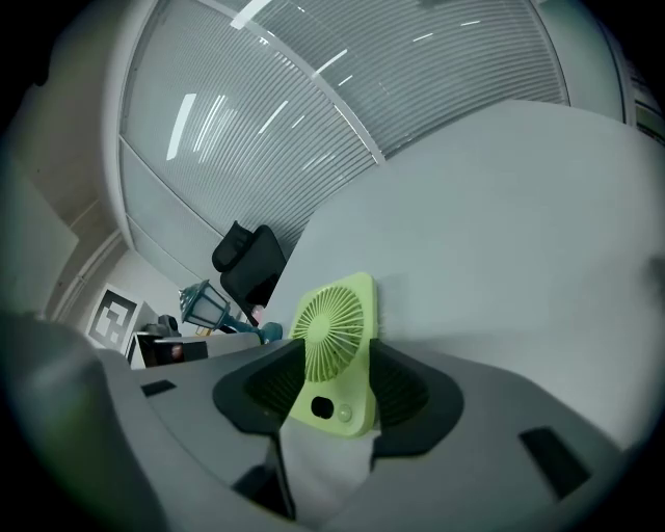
1. Which one is more in the foreground, pixel (358, 139) or pixel (210, 273)? Tell me briefly.
Pixel (358, 139).
2. depth of pixel (258, 262)
Answer in a sentence.
I'd say 81.5 centimeters.
3. Could you figure out which of pixel (266, 374) and pixel (400, 337) is farther away? Answer in a sentence.
Pixel (400, 337) is deeper.
4. Which sits in front relative to the camera, pixel (190, 251) or pixel (201, 276)? Answer in a sentence.
That's pixel (190, 251).
5. Distance of pixel (258, 262) relative to pixel (266, 374)? Tell me briefly.
84.9 centimeters
